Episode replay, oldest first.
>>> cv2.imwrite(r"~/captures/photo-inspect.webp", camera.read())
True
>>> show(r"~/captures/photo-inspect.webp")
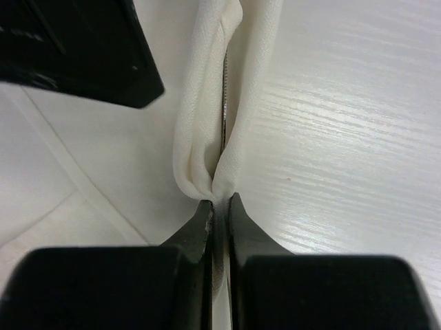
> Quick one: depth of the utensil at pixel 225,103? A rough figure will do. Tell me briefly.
It's 14 cm away.
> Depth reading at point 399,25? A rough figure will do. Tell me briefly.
It's about 14 cm away.
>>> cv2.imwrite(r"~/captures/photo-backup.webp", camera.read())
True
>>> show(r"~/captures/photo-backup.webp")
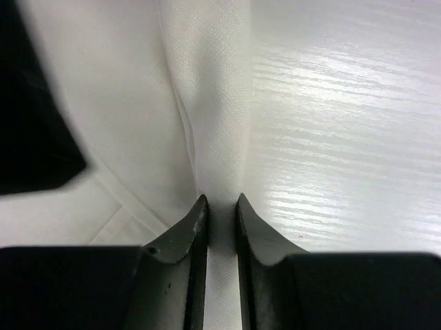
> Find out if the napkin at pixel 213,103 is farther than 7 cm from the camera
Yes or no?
yes
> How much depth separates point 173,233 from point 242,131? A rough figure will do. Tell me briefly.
5 cm behind.
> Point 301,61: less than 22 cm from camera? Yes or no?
yes
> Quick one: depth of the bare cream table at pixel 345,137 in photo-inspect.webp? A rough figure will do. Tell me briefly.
About 15 cm from the camera.
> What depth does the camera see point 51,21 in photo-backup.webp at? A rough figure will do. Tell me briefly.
About 13 cm from the camera.
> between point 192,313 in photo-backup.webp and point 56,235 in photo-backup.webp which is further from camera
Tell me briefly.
Point 56,235 in photo-backup.webp is further away.
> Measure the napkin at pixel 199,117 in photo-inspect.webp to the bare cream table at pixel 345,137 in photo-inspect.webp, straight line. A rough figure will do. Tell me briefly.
I get 8 cm.
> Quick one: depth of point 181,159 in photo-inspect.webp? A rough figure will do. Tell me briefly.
About 13 cm from the camera.
